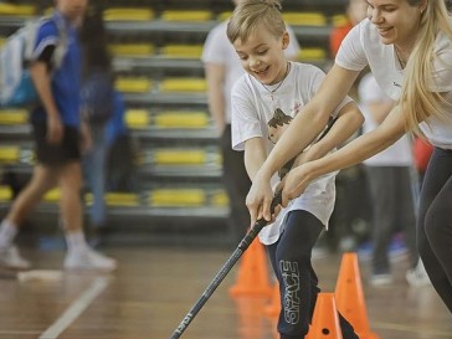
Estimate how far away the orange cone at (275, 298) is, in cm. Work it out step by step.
Endpoints: (278, 283), (264, 312)
Physical size ≈ 16.8 cm
Apparent size = sqrt((278 - 264)^2 + (312 - 283)^2) = 32 px
Focal length ≈ 1960 px
Distance from the camera = focal length * physical size / apparent size = 1960 * 16.8 / 32 = 1029.0 cm
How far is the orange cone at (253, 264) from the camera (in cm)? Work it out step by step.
Endpoints: (255, 238), (255, 297)
Physical size ≈ 35.2 cm
Apparent size = 297 - 238 = 59 px
Distance from the camera = focal length * physical size / apparent size = 1960 * 35.2 / 59 = 1169.4 cm
